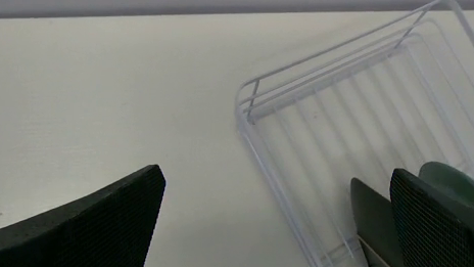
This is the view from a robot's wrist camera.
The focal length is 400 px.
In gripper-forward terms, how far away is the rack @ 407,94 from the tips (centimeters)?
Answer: About 30.8 cm.
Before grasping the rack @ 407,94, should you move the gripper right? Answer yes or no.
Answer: Yes.
